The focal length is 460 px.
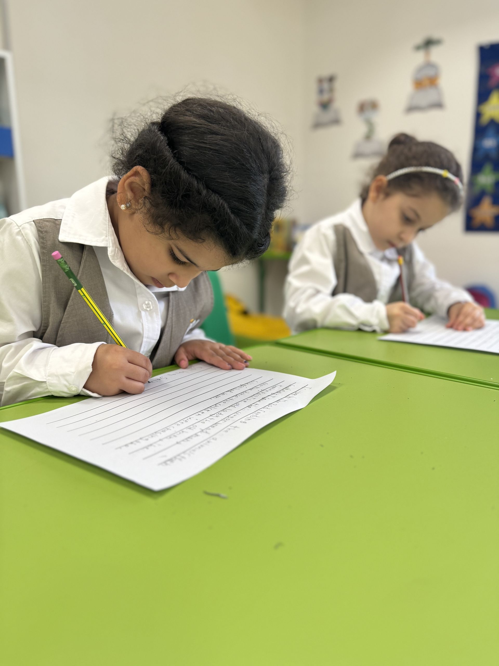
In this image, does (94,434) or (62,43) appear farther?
(62,43)

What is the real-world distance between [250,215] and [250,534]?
1.19ft

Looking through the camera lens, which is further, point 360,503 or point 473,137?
point 473,137

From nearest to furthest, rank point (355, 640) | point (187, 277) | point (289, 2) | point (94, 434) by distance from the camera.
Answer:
point (355, 640)
point (94, 434)
point (187, 277)
point (289, 2)

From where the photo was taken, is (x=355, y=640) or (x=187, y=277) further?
(x=187, y=277)

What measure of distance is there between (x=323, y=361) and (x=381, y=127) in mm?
2192

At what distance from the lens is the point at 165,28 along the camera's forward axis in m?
2.04

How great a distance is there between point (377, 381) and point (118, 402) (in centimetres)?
34

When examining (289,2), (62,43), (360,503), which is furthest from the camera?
(289,2)

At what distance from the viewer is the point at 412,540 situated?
308mm

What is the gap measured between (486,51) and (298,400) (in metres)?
2.33

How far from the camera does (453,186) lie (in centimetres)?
113

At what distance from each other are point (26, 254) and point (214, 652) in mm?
536

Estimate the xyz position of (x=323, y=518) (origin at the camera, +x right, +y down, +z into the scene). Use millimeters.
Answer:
(53, 132, 329)

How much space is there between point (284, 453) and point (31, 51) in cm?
180

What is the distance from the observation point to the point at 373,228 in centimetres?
124

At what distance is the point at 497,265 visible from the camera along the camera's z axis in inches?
89.7

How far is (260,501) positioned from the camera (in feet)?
1.14

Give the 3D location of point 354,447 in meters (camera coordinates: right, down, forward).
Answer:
(0.10, 0.11, 0.44)

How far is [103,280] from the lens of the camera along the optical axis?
0.66 metres

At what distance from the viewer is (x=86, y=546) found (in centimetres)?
30

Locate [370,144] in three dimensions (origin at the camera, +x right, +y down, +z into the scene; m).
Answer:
(0.67, -1.04, 2.55)

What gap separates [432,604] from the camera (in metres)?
0.26
